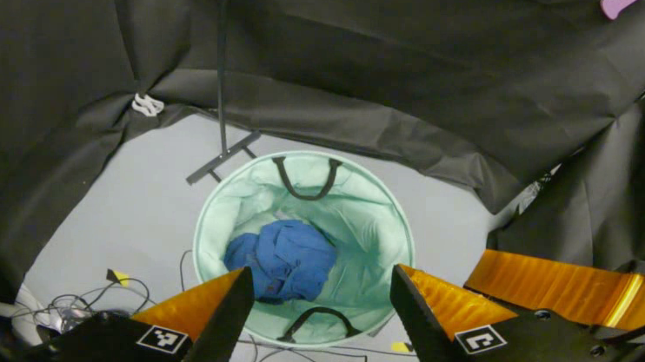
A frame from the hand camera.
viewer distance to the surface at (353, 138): 91.9 cm
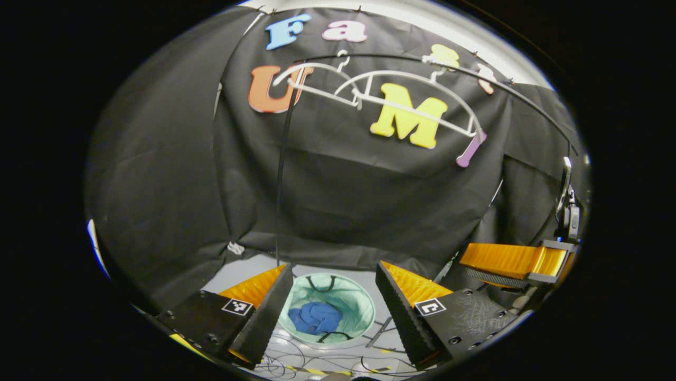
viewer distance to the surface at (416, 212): 89.2 cm
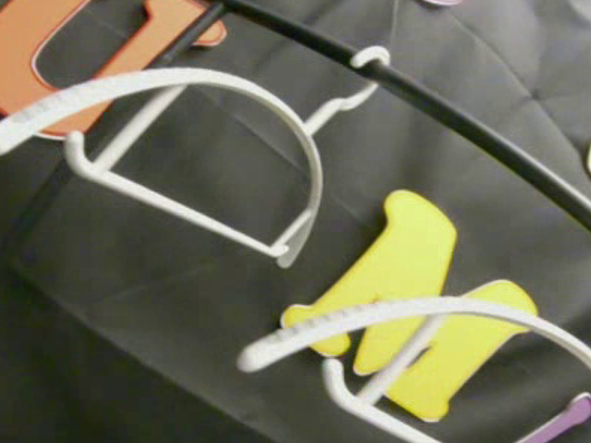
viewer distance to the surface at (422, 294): 62.3 cm
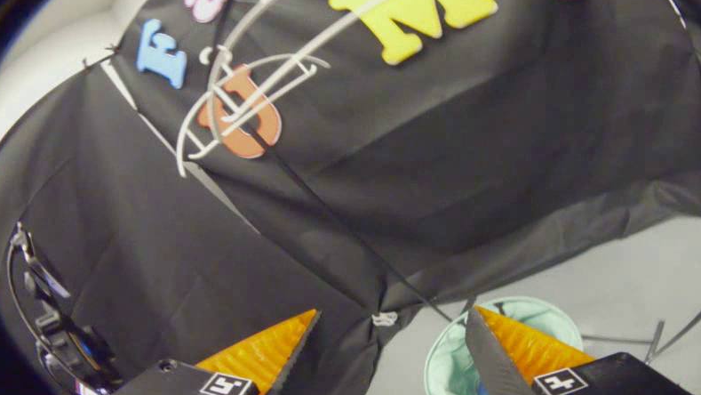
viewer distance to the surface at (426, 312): 120.7 cm
